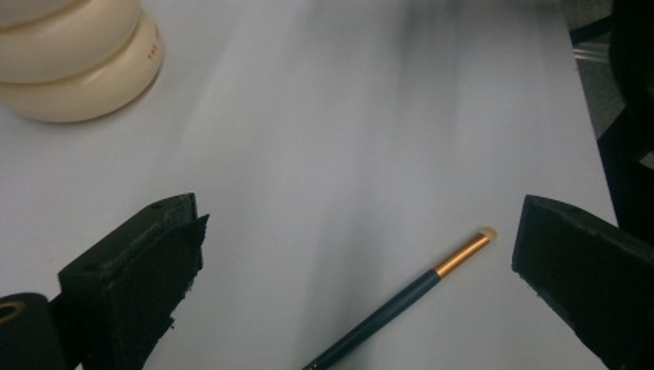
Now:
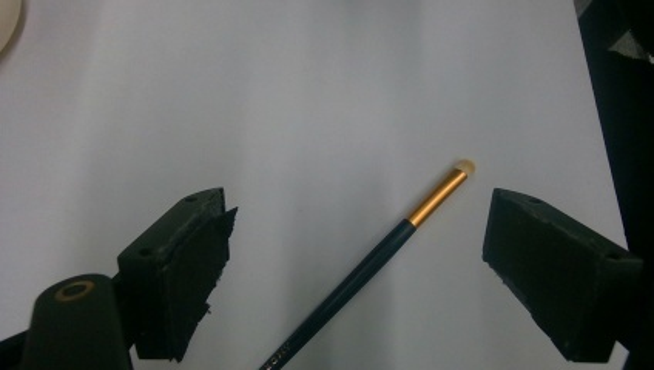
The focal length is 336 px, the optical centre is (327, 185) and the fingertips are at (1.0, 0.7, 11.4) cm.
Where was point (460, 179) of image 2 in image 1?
[483, 242]
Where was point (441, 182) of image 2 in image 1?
[464, 244]
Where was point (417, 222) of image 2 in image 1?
[442, 273]
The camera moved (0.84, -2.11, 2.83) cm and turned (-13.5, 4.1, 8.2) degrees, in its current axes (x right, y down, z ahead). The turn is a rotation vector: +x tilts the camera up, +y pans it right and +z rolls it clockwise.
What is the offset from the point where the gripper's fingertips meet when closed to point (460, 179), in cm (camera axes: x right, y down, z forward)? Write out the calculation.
Same point in image 1: (483, 242)
Lens distortion: small
With the camera's turn undone = (483, 242) rotated by (13.5, -4.1, -8.2) degrees = (455, 142)
Disparity in y = 142 - 179 = -37 px
Pixels from centre = 142 - 185 = -43 px
Depth = (focal length * move down - pixels from centre * move ahead) / disparity = (336 * (-2.11) - (-43) * 2.83) / (-37) = (-708.96 - (-121.69)) / (-37) = -587.27 / (-37) = 15.9 cm
Right of the camera = (x - centre x) * depth / focal length = (460 - 327) * 15.9 / 336 = 6.3 cm
Down from the camera = (y - centre y) * depth / focal length = (179 - 185) * 15.9 / 336 = -0.3 cm
From the fingertips = (right, down, depth) - fingertips = (6.3, -0.3, 15.9) - (1.0, 0.7, 11.4) = (5.3, -1.0, 4.5) cm
If I closed now, would that point be between the fingertips? no
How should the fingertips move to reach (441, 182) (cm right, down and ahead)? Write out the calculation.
Same point in image 1: (464, 244)
Lens distortion: small
With the camera's turn undone = (464, 244) rotated by (13.5, -4.1, -8.2) degrees = (437, 146)
Disparity in y = 146 - 182 = -36 px
Pixels from centre = 146 - 185 = -39 px
Depth = (focal length * move down - pixels from centre * move ahead) / disparity = (336 * (-2.11) - (-39) * 2.83) / (-36) = (-708.96 - (-110.37)) / (-36) = -598.59 / (-36) = 16.6 cm
Right of the camera = (x - centre x) * depth / focal length = (441 - 327) * 16.6 / 336 = 5.6 cm
Down from the camera = (y - centre y) * depth / focal length = (182 - 185) * 16.6 / 336 = -0.1 cm
From the fingertips = (right, down, depth) - fingertips = (5.6, -0.1, 16.6) - (1.0, 0.7, 11.4) = (4.6, -0.8, 5.2) cm
If I closed now, would that point be between the fingertips? no
